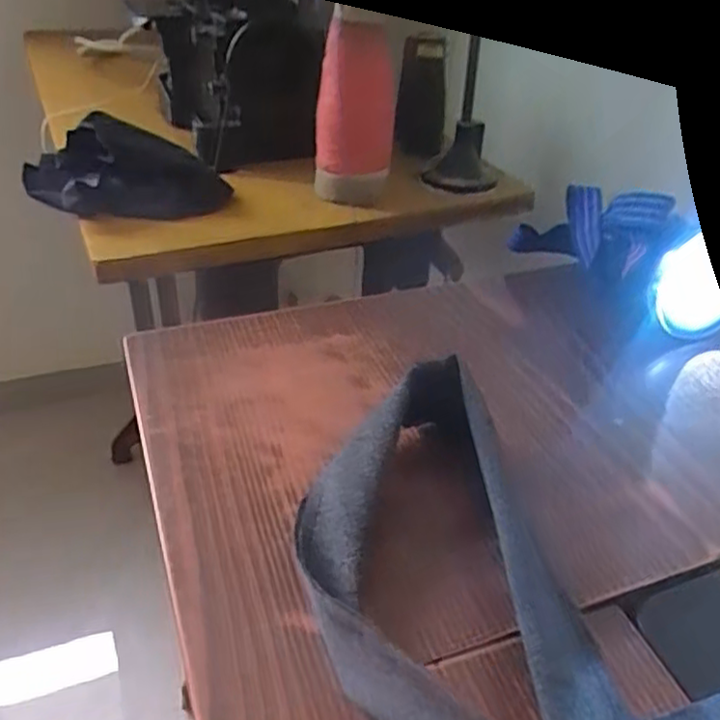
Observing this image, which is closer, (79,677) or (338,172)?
(338,172)

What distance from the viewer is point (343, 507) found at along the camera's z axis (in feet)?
0.963

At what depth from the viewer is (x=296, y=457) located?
0.345 meters

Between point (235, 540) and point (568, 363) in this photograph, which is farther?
point (568, 363)

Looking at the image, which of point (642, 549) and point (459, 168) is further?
point (459, 168)

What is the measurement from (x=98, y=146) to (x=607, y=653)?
0.533 meters

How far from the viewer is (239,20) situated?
0.579 meters

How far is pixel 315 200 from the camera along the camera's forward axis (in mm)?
613

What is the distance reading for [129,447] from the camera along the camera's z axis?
132.7cm

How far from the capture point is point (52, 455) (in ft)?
4.750

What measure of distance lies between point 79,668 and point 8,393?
1010mm

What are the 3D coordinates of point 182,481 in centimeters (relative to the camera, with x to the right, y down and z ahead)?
(-8.5, 5.8, 32.7)

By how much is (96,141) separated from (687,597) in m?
0.547

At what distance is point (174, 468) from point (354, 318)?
163mm

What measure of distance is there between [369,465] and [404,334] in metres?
0.149

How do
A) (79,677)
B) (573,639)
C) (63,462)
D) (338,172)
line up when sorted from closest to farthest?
(573,639), (338,172), (63,462), (79,677)

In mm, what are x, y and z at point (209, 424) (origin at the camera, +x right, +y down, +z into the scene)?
(-79, 34, 359)

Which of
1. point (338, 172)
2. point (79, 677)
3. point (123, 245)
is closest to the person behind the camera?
point (123, 245)

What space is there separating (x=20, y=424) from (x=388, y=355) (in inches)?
48.87

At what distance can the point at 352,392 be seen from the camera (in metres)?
0.388

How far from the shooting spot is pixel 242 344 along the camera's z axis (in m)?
0.418

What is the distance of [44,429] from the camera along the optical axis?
1.430 metres

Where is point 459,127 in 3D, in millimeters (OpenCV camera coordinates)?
(93, -216, 633)
